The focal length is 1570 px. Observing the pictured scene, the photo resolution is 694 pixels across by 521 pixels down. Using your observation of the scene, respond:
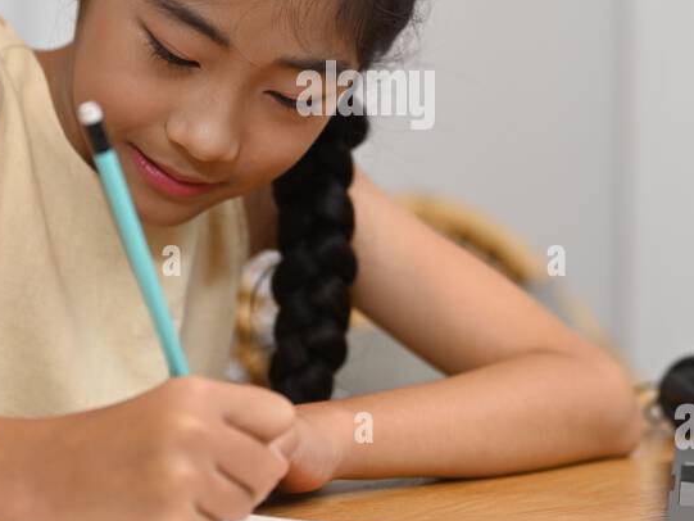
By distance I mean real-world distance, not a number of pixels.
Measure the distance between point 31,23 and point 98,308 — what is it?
87.0 inches

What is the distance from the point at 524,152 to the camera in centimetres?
278

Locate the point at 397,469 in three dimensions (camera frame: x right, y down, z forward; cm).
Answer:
(3, 11, 88)

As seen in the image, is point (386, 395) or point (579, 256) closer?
point (386, 395)

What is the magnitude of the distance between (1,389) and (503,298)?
13.8 inches

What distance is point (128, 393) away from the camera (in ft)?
3.64

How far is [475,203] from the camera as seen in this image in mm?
2831

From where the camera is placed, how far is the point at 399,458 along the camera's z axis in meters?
0.87

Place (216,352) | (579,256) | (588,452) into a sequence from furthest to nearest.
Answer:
(579,256) → (216,352) → (588,452)

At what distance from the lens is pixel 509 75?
2.76 meters

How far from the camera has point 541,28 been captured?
2.73 m

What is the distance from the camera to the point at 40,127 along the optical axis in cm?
106

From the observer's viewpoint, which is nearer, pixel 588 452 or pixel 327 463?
pixel 327 463

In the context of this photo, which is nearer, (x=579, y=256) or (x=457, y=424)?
(x=457, y=424)

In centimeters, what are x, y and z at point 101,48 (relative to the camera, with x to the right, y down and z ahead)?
(-14, -12, 90)

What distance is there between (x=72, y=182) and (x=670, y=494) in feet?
1.58

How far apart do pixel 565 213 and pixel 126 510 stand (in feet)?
7.13

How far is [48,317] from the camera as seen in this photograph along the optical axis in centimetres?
107

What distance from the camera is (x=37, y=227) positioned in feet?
3.48

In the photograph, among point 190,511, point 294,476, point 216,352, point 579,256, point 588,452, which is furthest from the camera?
point 579,256

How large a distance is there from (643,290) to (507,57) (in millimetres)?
509

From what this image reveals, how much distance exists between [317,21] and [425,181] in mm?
2014

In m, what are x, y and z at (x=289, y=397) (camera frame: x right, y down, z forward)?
(-0.04, 0.09, 1.04)
